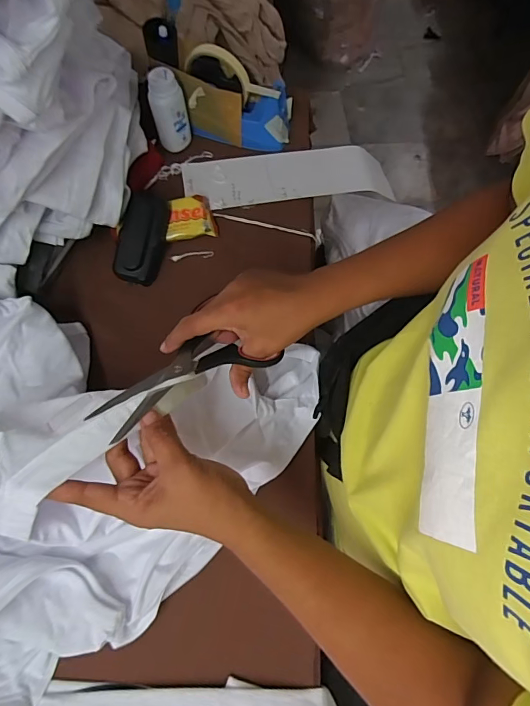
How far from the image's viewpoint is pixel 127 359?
49.9 centimetres

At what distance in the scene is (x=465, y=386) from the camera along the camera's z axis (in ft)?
0.689

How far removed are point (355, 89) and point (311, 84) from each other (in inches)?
7.79

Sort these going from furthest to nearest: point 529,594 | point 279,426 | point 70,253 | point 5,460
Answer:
point 70,253 > point 279,426 > point 5,460 > point 529,594

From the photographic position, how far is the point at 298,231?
1.815 feet

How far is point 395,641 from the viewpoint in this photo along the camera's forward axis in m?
0.270

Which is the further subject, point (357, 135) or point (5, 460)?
point (357, 135)

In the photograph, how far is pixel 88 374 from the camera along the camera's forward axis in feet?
1.570

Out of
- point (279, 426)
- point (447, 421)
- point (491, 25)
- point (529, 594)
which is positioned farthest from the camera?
point (491, 25)

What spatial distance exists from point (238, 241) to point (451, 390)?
1.303ft

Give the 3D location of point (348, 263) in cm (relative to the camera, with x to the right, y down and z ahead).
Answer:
(7.7, -8.3, 37.2)

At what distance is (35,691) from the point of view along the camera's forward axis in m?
0.383

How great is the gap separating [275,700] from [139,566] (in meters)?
0.174

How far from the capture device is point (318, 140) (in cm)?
162.8

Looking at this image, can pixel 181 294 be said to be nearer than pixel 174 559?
No

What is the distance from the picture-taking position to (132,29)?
0.566 meters

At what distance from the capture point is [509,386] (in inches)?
7.39

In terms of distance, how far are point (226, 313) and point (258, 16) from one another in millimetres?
631

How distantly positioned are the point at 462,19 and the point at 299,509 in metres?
2.101

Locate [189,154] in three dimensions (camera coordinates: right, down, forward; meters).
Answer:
(-0.106, -0.282, 0.583)

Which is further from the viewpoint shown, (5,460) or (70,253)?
(70,253)

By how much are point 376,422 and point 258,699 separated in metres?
0.279

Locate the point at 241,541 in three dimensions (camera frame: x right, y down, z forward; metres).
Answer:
(-0.016, 0.133, 0.293)
